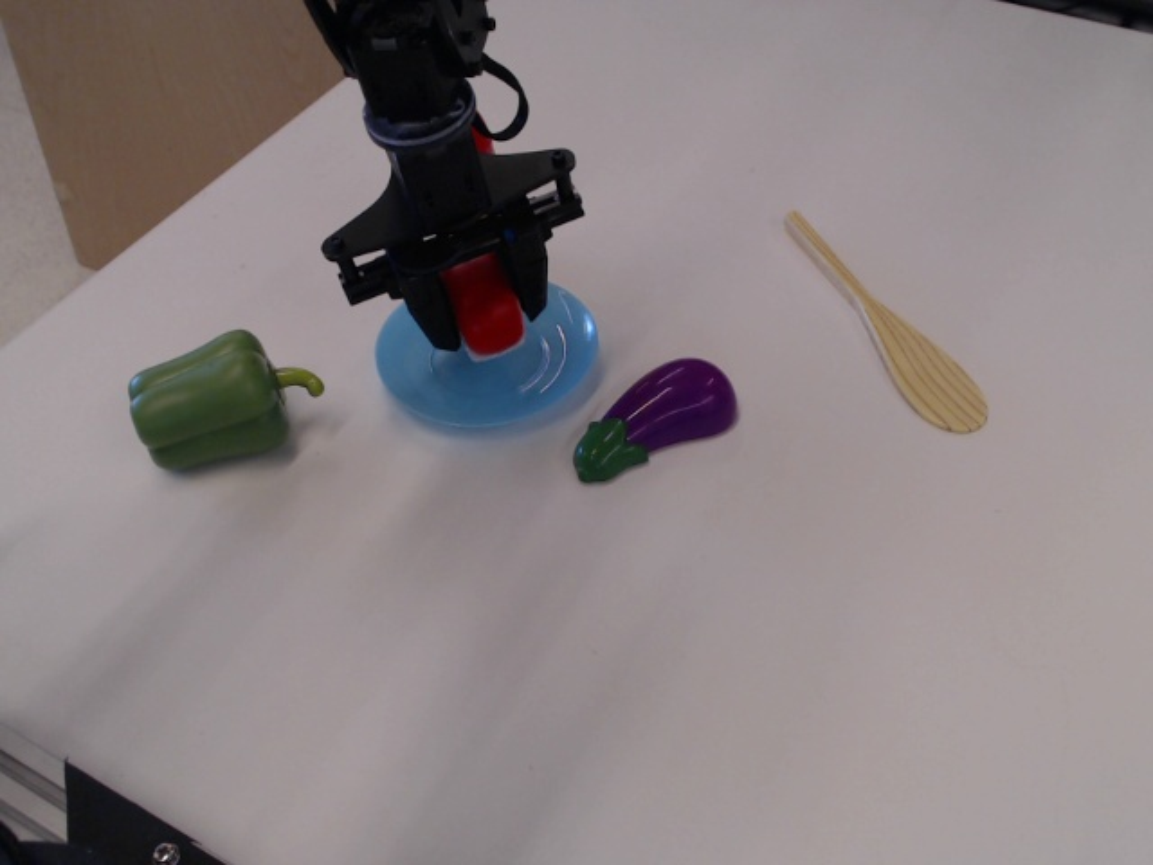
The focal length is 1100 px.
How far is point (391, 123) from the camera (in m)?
0.381
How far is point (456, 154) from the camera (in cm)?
39.4
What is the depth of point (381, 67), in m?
0.362
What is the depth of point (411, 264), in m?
0.428
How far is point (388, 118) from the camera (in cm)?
37.9
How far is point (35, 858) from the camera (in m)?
0.257
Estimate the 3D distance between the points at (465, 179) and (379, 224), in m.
0.042
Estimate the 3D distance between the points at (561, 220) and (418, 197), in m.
0.068
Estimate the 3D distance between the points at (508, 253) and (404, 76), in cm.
10.9
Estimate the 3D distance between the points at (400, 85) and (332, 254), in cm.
7.8
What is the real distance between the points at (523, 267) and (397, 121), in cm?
8.6
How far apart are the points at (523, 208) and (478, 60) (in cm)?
6.9
